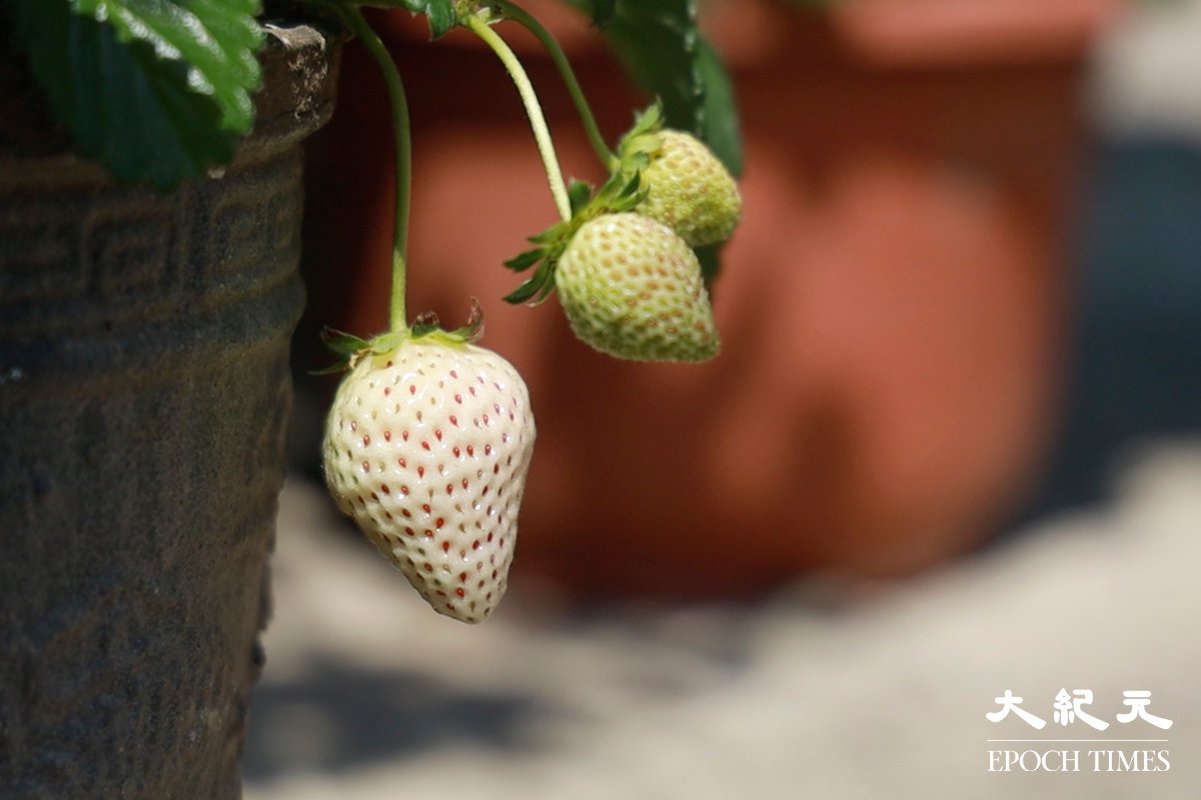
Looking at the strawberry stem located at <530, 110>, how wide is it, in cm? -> 0.2 cm.
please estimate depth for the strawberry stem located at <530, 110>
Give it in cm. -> 33.2 cm.
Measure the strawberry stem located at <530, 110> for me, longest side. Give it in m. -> 0.030 m.
